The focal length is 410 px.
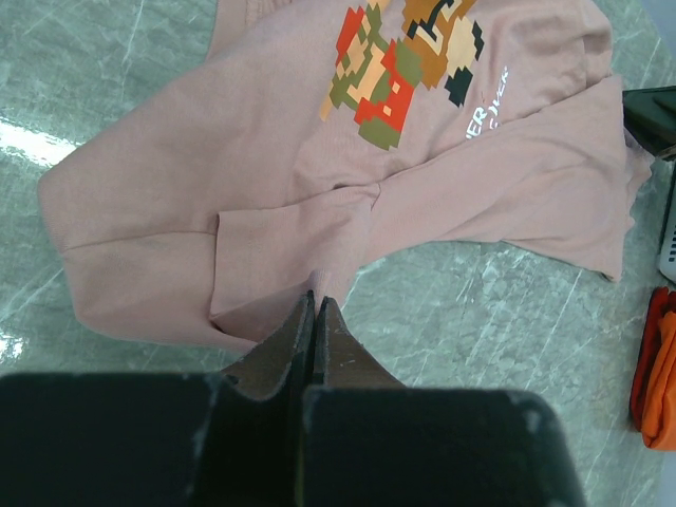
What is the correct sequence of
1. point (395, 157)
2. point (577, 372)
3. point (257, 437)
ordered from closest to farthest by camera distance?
1. point (257, 437)
2. point (395, 157)
3. point (577, 372)

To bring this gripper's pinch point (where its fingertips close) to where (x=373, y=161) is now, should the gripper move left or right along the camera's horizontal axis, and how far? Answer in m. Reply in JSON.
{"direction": "right", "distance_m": 0.033}

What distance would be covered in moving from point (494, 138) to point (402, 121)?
103mm

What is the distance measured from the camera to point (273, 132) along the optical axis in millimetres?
241

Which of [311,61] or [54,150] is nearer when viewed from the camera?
[54,150]

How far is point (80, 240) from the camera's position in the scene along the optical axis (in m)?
0.195

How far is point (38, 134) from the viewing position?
195 mm

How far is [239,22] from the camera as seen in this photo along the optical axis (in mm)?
245

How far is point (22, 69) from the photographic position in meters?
0.191

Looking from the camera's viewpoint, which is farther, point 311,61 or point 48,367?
point 311,61

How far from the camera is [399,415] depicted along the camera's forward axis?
3.2cm

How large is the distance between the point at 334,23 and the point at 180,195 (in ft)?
0.446

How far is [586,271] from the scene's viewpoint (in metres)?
0.501

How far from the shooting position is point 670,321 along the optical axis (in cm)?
57.8

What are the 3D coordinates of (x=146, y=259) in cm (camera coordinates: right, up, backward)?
(-9.7, -0.2, -21.1)

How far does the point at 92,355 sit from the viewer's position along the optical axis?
214mm

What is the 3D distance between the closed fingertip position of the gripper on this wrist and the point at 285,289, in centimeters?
10.0

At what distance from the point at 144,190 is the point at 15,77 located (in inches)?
2.91

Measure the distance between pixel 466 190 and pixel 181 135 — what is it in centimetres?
23.0

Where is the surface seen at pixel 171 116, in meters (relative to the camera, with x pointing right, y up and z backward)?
(-0.082, 0.069, -0.204)

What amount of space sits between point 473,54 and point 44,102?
32.4 centimetres

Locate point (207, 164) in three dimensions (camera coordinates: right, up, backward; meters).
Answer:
(-0.070, 0.050, -0.224)

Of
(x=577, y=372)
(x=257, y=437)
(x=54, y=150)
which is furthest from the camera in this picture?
(x=577, y=372)

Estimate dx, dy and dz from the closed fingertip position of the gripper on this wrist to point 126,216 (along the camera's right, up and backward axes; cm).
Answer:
(-9.9, 3.8, -5.6)

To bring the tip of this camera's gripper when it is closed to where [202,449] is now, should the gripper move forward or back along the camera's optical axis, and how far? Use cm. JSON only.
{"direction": "back", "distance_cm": 11.5}

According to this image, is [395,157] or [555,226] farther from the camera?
[555,226]

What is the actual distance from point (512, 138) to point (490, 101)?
0.130ft
